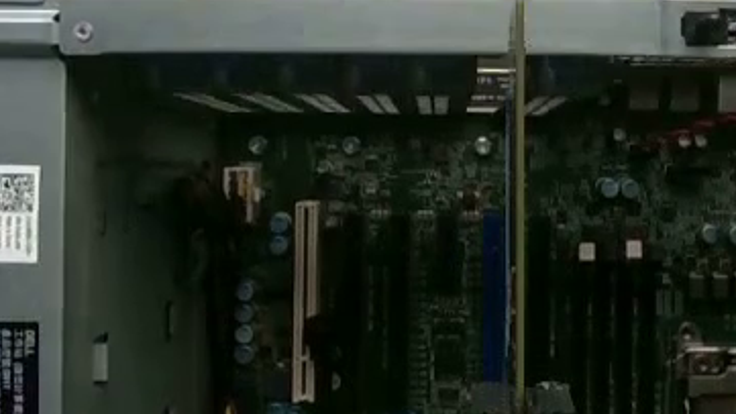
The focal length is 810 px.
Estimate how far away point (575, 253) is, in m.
0.35
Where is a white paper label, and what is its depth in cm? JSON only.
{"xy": [15, 184], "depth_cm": 21.1}
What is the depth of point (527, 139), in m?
0.36
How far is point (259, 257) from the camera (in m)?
0.35
